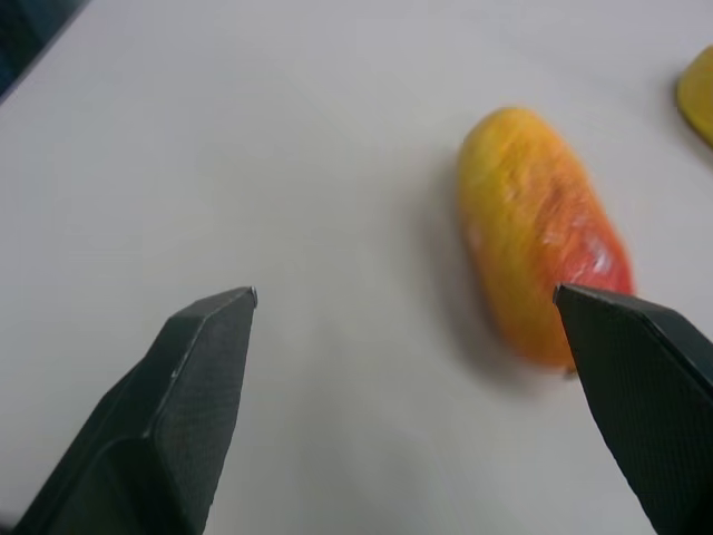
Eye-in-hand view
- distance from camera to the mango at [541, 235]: 141 millimeters
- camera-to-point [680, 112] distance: 247 millimeters
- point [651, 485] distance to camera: 69 millimeters
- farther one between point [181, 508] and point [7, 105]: point [7, 105]
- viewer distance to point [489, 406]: 142 millimeters
